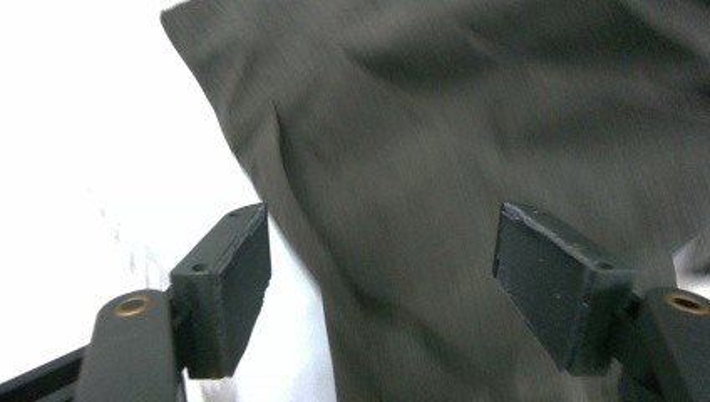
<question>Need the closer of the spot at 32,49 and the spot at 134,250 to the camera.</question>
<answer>Looks like the spot at 134,250.</answer>
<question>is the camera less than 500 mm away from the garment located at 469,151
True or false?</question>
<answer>true</answer>
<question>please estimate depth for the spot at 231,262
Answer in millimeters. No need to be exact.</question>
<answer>It's about 74 mm away.</answer>
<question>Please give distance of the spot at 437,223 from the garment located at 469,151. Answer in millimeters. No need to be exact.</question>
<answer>Roughly 55 mm in a straight line.</answer>
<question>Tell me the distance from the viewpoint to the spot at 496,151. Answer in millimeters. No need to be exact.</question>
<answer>Approximately 241 mm.</answer>
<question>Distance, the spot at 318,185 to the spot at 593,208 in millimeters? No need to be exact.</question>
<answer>That's roughly 174 mm.</answer>
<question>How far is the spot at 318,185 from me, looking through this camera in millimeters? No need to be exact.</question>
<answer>The depth is 231 mm.</answer>
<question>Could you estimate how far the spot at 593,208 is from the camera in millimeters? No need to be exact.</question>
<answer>The camera is 227 mm from the spot at 593,208.</answer>
